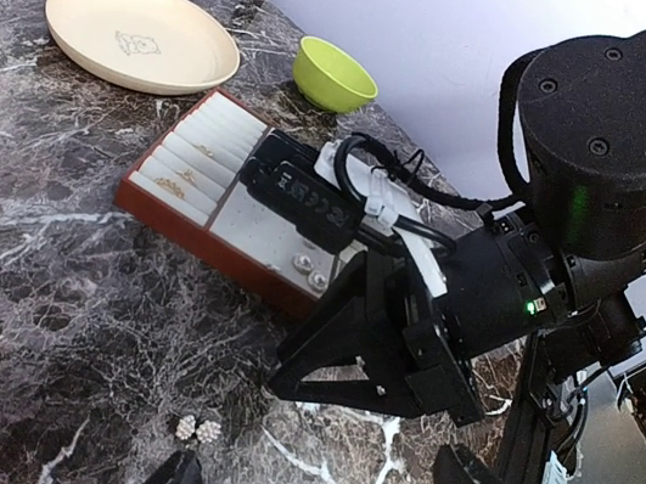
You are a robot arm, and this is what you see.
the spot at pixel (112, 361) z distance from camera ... 187 mm
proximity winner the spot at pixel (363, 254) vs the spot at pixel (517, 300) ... The spot at pixel (517, 300)
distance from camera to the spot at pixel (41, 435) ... 144 mm
